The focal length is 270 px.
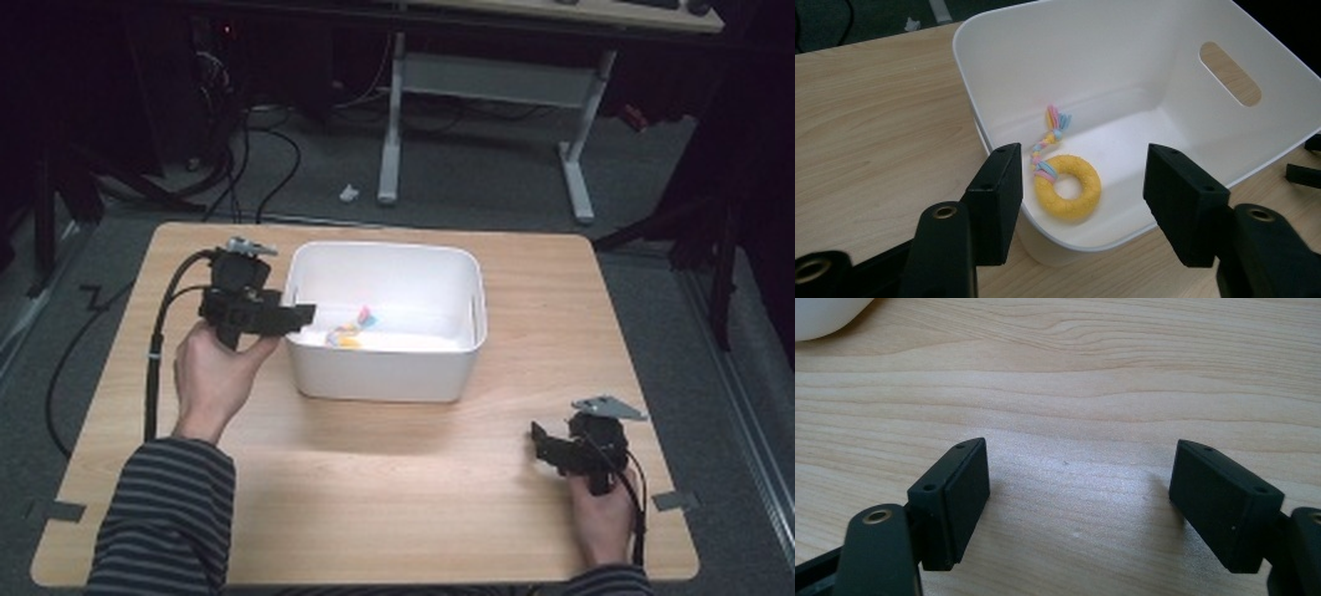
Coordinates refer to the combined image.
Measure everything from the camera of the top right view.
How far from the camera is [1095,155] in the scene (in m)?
0.322

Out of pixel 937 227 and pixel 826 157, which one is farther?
pixel 826 157

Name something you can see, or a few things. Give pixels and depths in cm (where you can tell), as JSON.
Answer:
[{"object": "white bin", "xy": [1118, 75], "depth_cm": 34.5}, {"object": "yellow ring toy", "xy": [1068, 186]}]

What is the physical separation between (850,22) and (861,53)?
1.207m

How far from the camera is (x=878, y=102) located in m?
0.315

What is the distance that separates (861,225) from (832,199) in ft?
0.134

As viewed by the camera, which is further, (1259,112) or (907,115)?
(907,115)

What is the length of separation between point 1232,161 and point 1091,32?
0.203 meters

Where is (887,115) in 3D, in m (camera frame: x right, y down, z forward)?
(-0.197, -0.040, 0.308)

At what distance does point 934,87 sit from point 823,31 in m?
1.291

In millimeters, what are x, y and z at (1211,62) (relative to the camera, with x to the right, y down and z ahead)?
(256, -145, 448)

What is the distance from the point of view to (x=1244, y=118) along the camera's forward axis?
10.77 inches

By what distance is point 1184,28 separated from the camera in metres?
0.294

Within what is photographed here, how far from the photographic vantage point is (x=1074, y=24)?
0.242m

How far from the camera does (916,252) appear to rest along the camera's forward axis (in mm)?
56

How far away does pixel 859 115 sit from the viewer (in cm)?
30.3

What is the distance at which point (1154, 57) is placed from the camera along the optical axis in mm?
329
